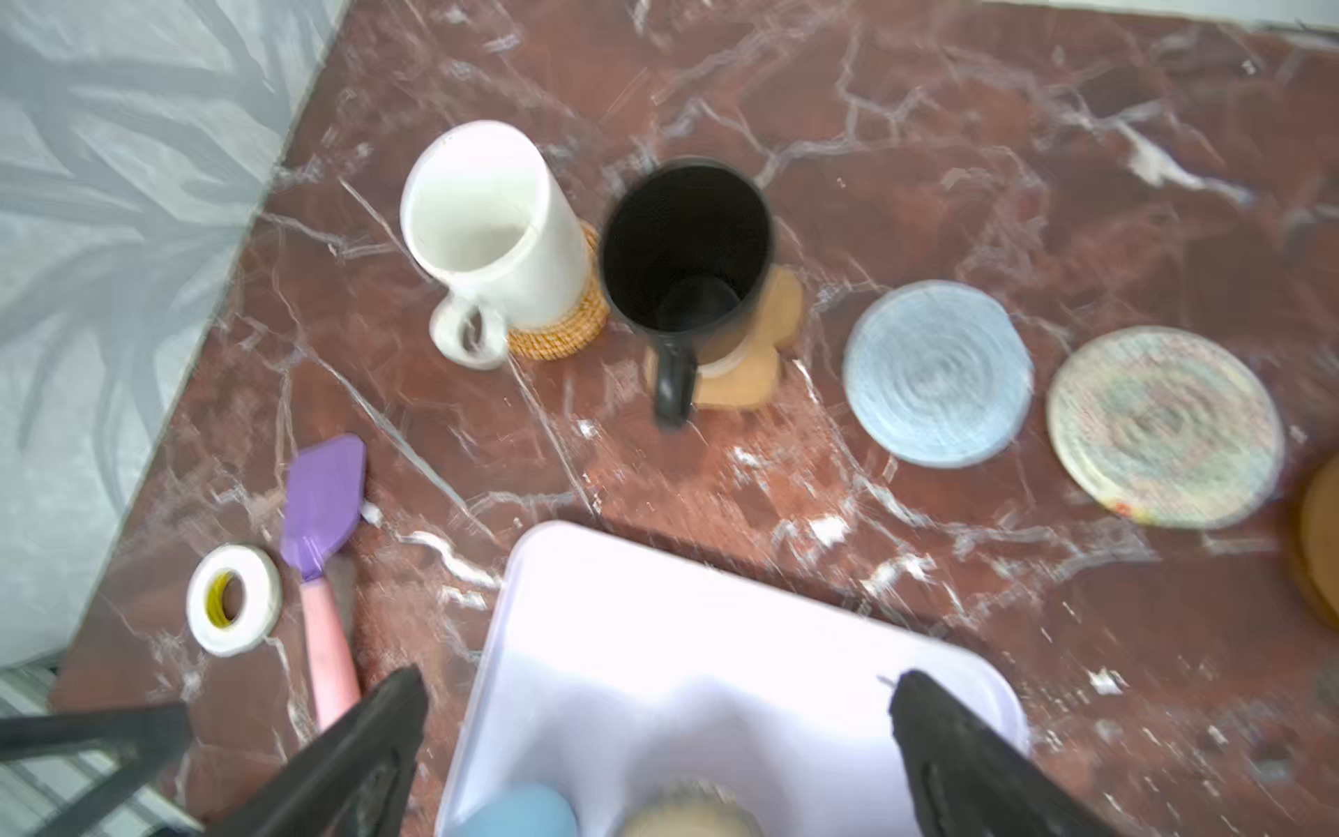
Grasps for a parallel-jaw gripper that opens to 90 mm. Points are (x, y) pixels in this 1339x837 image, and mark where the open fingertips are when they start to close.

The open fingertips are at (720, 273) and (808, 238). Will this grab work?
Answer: Yes

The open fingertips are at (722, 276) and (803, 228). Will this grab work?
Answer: Yes

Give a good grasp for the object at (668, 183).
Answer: [[630, 360], [789, 290]]

